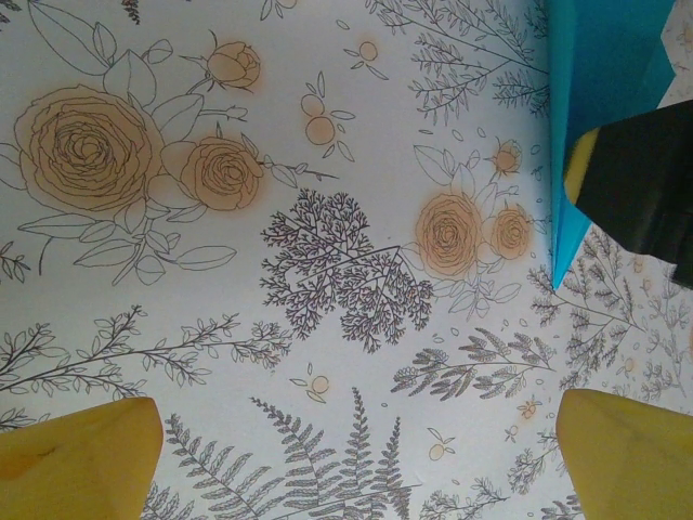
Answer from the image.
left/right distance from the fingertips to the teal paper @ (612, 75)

0.140 meters to the right

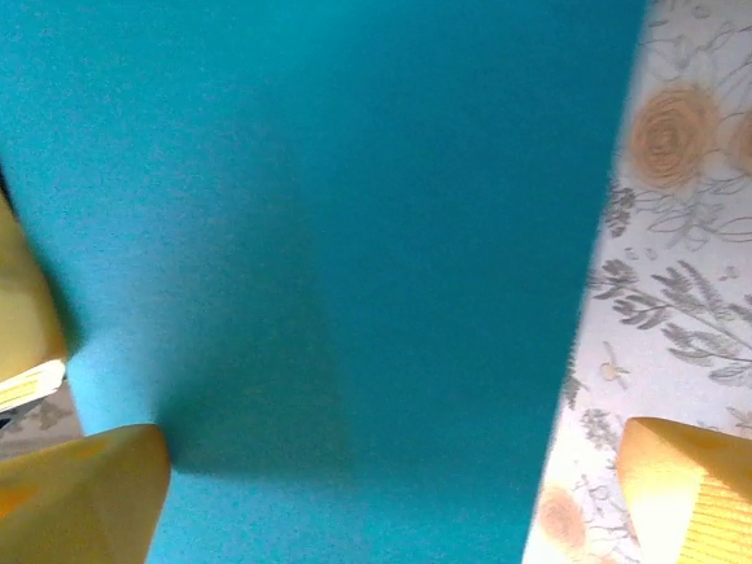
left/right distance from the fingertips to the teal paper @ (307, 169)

0.012 meters to the left

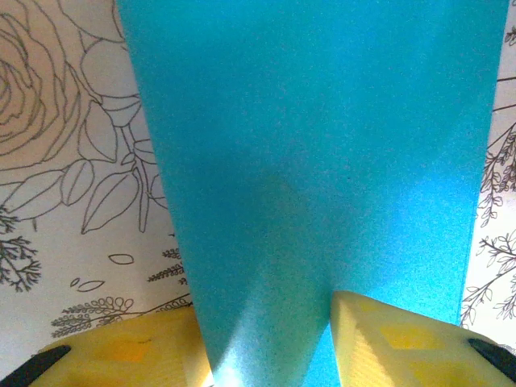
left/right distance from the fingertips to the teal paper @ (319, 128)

0.012 meters to the right

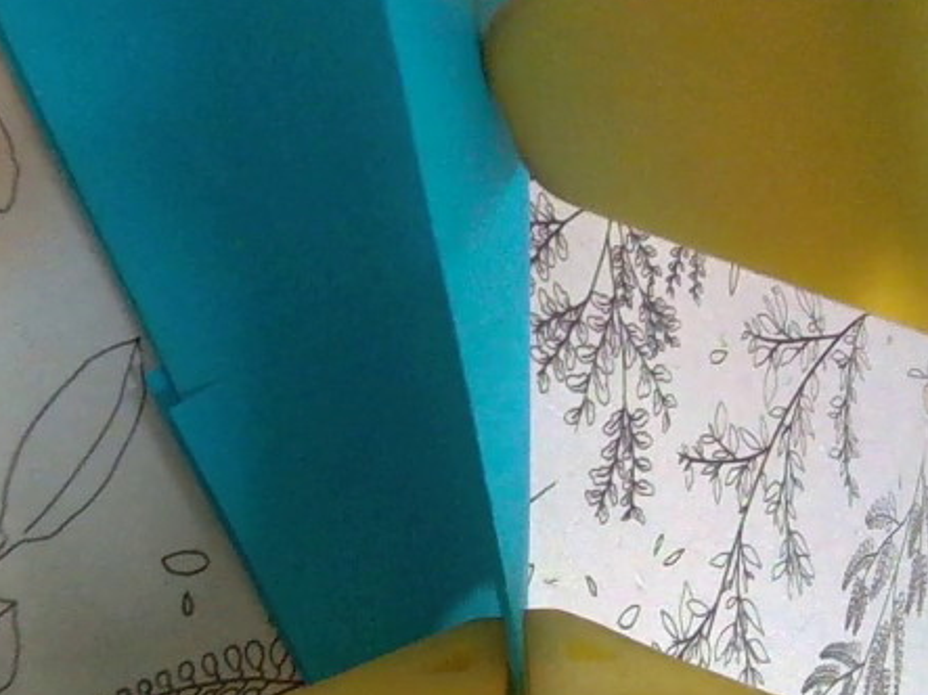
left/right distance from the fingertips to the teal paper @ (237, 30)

0.025 meters to the left

